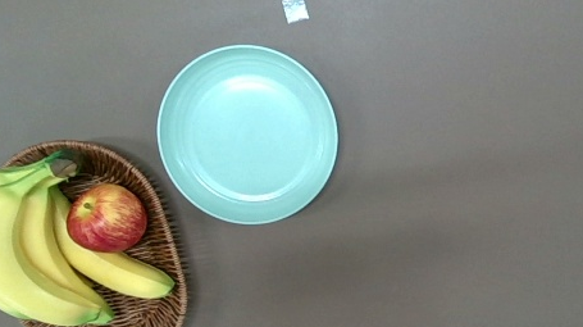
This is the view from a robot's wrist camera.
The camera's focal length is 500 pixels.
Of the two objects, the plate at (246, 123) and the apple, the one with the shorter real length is the apple.
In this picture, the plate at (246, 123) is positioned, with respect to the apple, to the right.
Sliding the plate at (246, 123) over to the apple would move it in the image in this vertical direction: down.
